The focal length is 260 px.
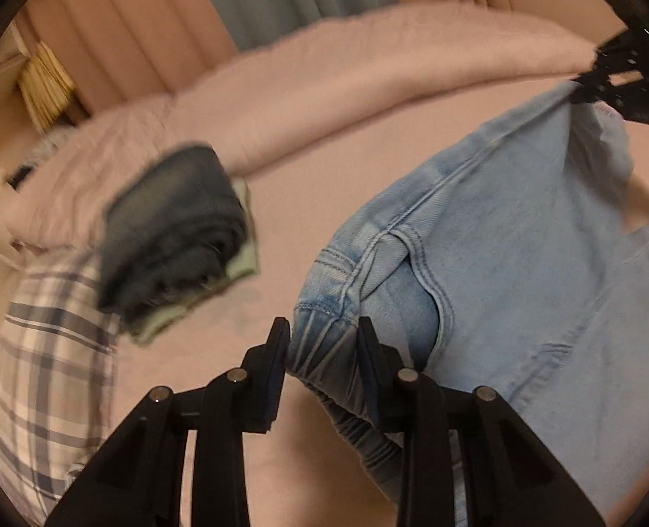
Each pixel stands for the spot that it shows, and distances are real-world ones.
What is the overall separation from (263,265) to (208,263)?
0.205 ft

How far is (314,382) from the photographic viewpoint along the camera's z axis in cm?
10.4

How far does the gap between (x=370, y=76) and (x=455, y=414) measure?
42.4 centimetres

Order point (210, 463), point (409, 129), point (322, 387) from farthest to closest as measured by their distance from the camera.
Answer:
point (409, 129), point (322, 387), point (210, 463)

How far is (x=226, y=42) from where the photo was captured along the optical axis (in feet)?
2.434

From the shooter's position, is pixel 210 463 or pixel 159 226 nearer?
pixel 210 463

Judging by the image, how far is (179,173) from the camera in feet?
0.880

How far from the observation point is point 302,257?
0.853 ft

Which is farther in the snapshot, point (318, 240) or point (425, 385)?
point (318, 240)

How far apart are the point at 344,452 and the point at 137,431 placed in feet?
0.490

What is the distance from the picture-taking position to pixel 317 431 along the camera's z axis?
16.8 centimetres

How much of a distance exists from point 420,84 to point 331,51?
0.194 m

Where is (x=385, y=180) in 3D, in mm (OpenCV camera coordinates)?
(66, -90, 272)

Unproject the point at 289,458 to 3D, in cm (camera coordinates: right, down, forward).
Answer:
(-2.7, 15.1, 16.2)

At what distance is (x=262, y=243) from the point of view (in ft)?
0.964

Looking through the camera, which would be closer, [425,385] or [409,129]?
[425,385]

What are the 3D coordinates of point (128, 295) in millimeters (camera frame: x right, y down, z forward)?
(-235, 39, 251)

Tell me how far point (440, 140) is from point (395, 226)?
0.703ft

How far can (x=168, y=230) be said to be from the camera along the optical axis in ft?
0.784

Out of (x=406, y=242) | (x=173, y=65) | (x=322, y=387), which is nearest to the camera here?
(x=322, y=387)

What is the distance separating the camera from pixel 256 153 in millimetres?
378

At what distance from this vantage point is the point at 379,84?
0.334 meters

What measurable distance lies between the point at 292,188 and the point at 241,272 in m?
0.124
